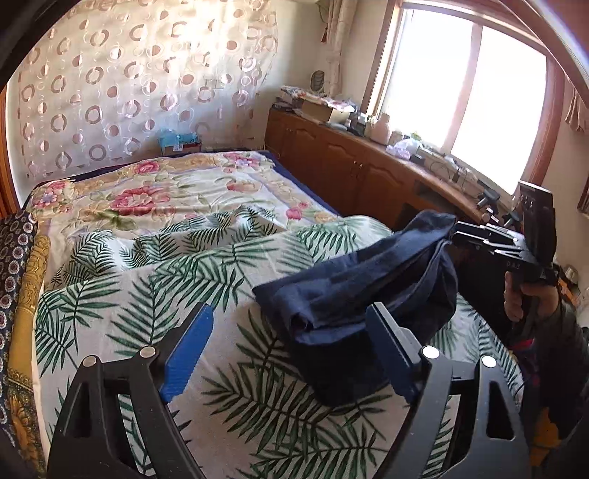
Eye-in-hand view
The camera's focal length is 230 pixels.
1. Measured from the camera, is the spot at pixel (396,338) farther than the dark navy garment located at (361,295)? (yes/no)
no
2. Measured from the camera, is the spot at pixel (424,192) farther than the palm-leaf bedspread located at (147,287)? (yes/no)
yes
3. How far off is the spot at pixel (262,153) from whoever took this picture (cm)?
The depth is 136.7 centimeters.
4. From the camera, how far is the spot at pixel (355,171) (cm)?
Maybe 134.0 centimeters.
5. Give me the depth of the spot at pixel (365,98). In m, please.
The spot at pixel (365,98) sits about 1.434 meters away.
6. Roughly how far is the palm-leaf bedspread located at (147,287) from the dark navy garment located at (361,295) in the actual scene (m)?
~0.207 meters
